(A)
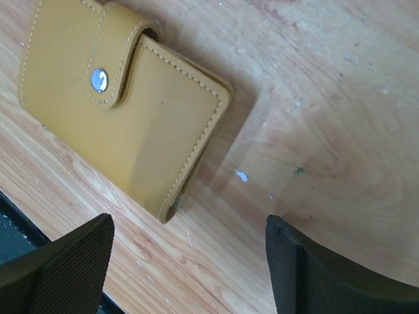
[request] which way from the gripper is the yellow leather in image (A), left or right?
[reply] Left
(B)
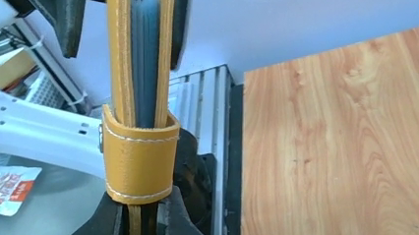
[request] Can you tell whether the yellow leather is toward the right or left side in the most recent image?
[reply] Left
